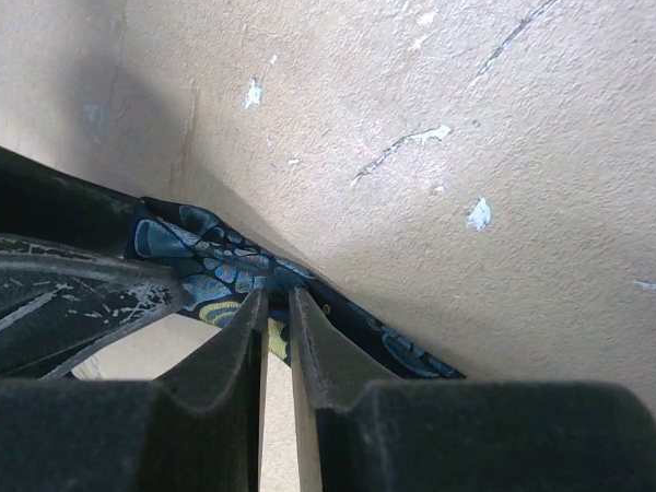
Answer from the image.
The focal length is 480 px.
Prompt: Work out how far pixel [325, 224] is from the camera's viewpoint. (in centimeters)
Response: ~13.9 centimetres

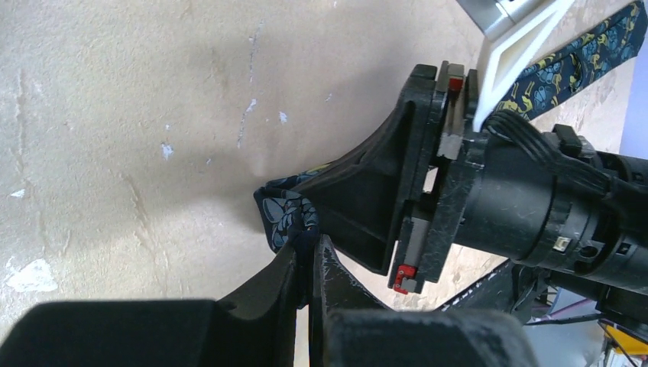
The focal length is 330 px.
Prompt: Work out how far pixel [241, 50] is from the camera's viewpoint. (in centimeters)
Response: ~18.5 centimetres

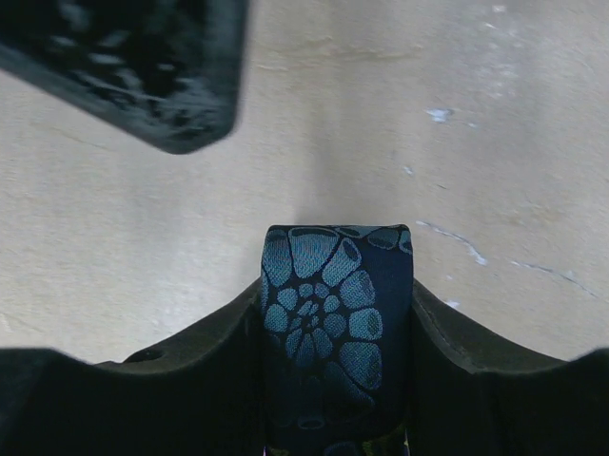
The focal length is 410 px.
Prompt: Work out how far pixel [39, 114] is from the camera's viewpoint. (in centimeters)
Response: ~15.7 centimetres

